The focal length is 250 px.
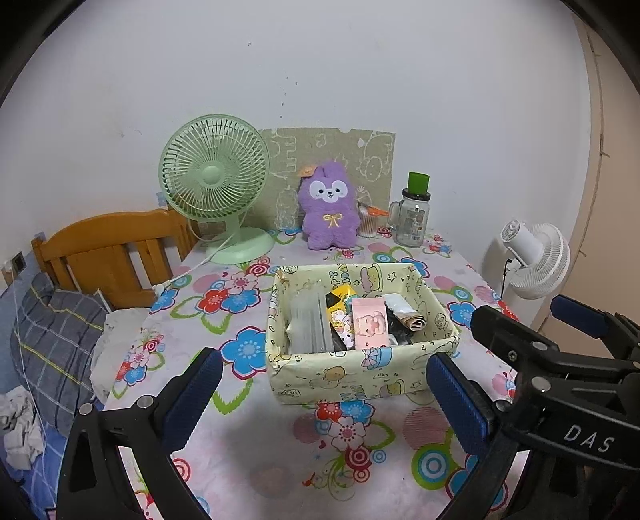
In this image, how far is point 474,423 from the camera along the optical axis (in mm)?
61

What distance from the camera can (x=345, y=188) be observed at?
0.563m

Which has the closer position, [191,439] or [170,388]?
[170,388]

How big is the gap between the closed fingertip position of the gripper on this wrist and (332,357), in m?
0.080

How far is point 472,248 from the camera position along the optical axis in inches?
30.66

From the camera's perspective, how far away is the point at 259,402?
26.1 cm

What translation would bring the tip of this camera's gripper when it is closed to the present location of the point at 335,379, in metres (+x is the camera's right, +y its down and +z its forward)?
(0.012, 0.058, 0.087)

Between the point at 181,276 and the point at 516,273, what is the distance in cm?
99.2

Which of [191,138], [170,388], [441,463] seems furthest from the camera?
[191,138]

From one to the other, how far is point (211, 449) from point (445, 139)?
846 millimetres

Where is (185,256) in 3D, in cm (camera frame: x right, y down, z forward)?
(-40.4, -6.9, 64.2)

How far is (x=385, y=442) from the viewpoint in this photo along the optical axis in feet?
0.718

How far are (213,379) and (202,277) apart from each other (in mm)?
434

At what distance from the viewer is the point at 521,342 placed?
0.074 metres

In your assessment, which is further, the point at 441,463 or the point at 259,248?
the point at 259,248

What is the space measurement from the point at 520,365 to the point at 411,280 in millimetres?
268

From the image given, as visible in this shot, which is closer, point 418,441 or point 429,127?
point 418,441

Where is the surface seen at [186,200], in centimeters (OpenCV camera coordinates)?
(-25.5, -14.8, 39.2)

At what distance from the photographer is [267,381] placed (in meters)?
0.286

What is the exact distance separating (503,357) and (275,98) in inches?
25.86

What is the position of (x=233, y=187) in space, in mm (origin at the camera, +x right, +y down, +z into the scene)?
(-161, -167, 402)

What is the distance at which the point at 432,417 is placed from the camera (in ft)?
0.780

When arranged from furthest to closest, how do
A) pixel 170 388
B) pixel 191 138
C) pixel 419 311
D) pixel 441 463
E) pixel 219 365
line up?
pixel 191 138 > pixel 419 311 > pixel 441 463 > pixel 219 365 > pixel 170 388

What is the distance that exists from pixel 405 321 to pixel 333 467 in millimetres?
182

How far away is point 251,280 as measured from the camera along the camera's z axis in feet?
1.550

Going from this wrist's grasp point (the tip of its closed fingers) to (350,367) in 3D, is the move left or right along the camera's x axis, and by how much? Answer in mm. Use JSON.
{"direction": "right", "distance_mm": 24}

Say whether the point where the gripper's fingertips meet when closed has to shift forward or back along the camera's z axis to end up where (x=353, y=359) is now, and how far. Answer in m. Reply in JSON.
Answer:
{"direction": "forward", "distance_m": 0.075}
